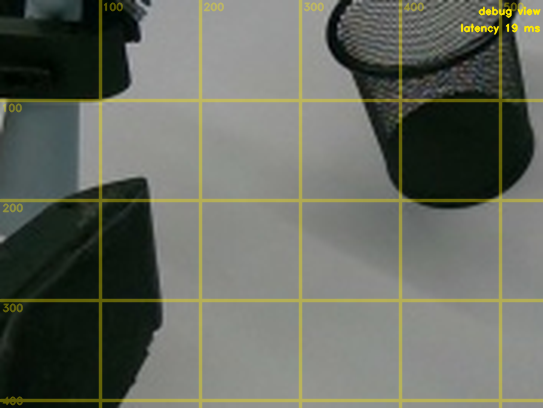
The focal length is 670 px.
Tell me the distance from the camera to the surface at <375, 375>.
approximately 0.298m
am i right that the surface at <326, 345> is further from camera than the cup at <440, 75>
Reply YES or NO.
YES
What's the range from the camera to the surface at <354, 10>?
approximately 0.321m
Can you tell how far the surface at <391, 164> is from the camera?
approximately 0.343m
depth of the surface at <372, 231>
approximately 0.350m
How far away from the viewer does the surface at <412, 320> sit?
approximately 0.307m
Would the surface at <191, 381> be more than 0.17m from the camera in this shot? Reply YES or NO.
YES
